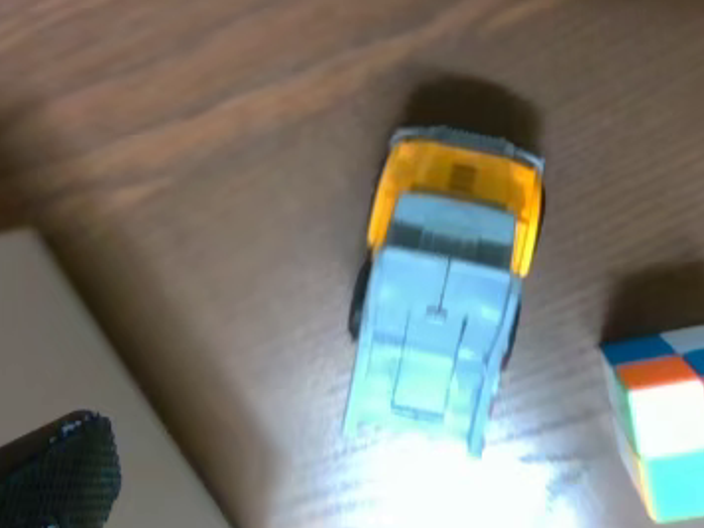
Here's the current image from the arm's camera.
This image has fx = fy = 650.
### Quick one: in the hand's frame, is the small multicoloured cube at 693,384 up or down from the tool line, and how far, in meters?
Down: 0.063 meters.

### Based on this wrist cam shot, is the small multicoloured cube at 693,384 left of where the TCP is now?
No.

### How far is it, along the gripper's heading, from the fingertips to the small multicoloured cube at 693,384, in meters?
0.103 meters.

